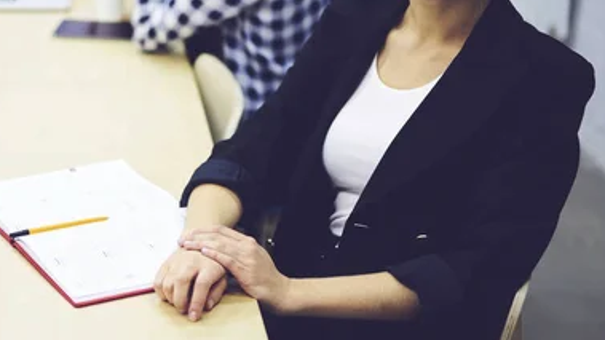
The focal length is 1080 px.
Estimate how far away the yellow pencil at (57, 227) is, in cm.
147.6
